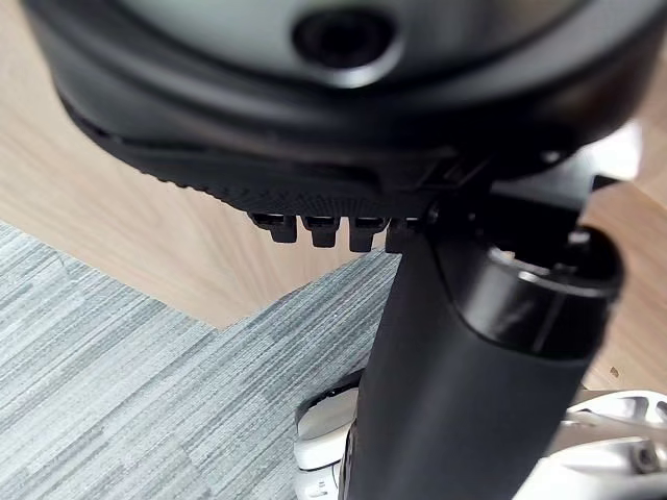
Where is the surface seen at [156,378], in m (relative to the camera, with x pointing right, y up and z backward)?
(-0.348, -0.208, -0.576)

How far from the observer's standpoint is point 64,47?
37mm

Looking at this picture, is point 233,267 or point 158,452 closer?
point 233,267

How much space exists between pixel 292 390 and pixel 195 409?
0.573 feet

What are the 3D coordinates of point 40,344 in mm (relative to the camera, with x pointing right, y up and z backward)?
(-591, -152, -598)

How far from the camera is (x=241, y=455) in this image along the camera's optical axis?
0.536 meters

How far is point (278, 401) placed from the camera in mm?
561

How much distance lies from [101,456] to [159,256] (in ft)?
1.608

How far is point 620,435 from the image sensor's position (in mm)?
192

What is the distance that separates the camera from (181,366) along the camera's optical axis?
0.583 meters

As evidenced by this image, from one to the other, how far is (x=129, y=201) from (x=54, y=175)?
1.77 inches

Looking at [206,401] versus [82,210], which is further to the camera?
[206,401]

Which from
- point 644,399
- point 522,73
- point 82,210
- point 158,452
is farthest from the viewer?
point 158,452

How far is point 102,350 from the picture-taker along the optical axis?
1.948ft

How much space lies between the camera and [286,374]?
57.5 centimetres

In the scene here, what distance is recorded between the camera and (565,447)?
18.8cm

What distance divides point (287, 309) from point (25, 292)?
541 mm

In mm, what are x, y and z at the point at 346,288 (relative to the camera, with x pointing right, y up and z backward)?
(1, -44, -624)

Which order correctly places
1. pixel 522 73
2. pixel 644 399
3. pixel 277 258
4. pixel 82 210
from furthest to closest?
pixel 277 258, pixel 644 399, pixel 82 210, pixel 522 73

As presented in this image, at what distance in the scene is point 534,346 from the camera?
45 mm

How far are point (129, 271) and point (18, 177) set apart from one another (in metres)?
0.127

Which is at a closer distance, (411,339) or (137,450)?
(411,339)

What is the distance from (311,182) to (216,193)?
30 millimetres
